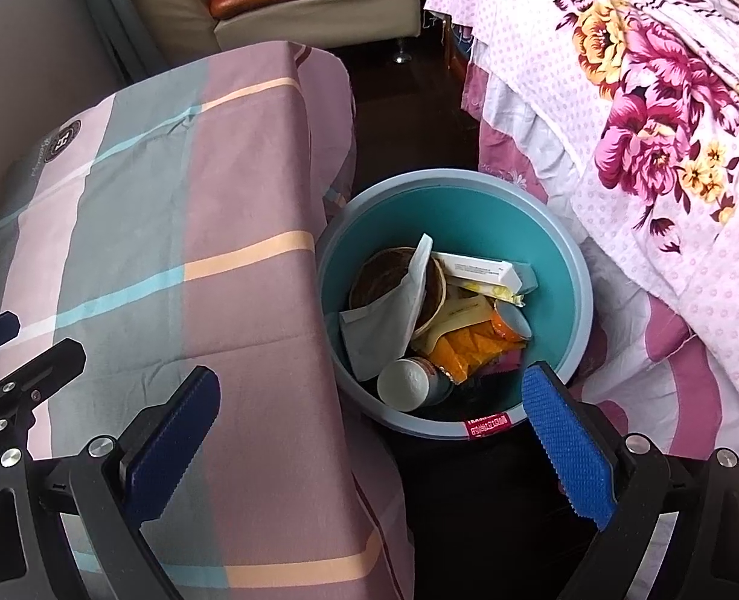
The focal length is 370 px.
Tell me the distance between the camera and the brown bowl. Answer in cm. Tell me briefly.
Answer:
It's about 38.7 cm away.
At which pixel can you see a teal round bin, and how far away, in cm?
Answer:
(x=558, y=262), 30.3 cm
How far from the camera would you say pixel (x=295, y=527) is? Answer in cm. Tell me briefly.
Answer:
Maybe 17.7 cm.
